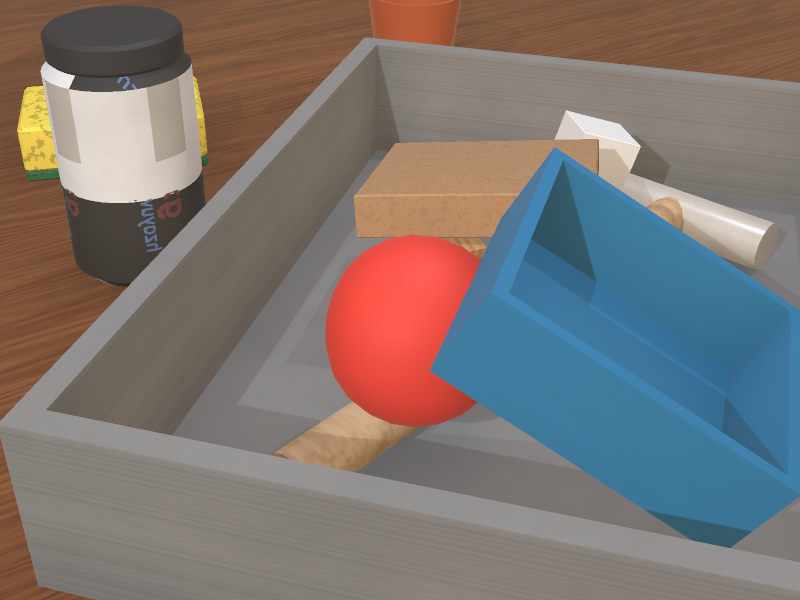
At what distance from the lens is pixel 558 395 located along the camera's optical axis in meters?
0.325

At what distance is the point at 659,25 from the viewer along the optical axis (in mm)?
924

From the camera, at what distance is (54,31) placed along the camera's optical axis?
49.0 cm

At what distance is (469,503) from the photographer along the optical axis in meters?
0.306

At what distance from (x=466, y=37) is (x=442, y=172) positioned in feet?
1.446

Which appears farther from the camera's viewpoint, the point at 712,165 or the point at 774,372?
the point at 712,165

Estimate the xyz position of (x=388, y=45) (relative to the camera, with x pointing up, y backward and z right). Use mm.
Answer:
(159, -645, -7)

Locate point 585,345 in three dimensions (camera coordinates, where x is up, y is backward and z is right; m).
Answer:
(-0.014, -0.316, 0.057)

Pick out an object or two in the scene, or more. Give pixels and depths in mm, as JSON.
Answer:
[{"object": "jar", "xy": [122, 134], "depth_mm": 492}]

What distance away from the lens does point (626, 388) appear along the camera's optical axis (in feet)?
1.036

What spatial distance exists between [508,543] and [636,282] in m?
0.146

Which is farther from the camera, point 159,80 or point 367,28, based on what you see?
point 367,28

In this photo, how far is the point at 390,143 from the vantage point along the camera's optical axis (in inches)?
26.77

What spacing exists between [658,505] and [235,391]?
8.08 inches

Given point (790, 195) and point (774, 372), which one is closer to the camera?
point (774, 372)

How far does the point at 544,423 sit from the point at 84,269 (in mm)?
303

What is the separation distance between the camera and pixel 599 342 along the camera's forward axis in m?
0.386

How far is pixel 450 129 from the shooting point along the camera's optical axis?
2.175 feet
